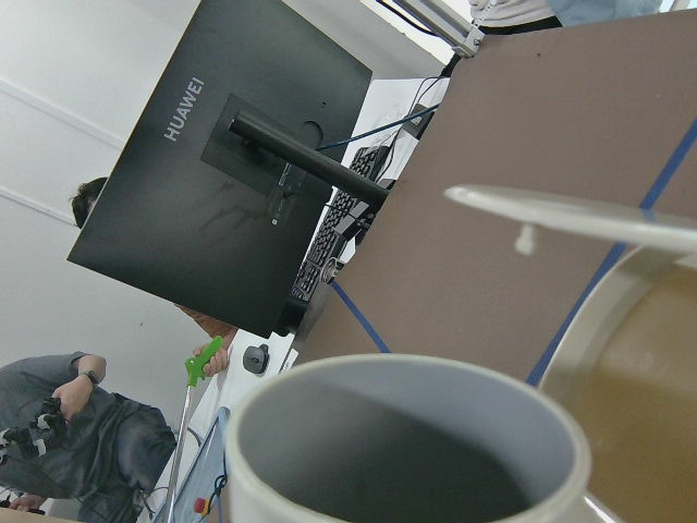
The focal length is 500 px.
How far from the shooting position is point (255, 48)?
2.700ft

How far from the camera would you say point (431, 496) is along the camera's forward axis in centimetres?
15.6

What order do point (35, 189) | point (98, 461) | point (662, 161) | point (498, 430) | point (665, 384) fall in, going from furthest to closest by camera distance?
point (35, 189) > point (98, 461) > point (662, 161) > point (665, 384) > point (498, 430)

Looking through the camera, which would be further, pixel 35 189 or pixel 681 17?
pixel 35 189

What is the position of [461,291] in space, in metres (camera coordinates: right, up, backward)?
(0.111, -0.031, -0.502)

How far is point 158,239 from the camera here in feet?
2.404

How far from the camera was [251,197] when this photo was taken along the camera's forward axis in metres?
0.802

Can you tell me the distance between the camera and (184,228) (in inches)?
29.55

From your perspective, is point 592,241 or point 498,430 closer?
point 498,430

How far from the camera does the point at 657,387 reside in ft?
0.656

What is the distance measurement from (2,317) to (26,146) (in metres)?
0.834

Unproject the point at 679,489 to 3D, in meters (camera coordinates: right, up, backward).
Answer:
(0.122, -0.085, -0.185)

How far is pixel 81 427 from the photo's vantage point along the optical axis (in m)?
1.778

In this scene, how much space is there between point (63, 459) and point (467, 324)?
1811 millimetres

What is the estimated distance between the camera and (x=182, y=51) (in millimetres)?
765

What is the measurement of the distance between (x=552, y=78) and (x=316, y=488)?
495 mm

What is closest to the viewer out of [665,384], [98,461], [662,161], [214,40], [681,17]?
[665,384]

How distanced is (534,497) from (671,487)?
0.297 feet

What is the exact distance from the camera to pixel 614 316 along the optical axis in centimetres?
20.2

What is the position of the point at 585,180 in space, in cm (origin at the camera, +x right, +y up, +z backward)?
(19.7, 6.7, -42.2)

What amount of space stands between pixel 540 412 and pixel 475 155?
486 mm

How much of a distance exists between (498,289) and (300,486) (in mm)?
343

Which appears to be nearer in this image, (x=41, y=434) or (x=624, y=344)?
(x=624, y=344)
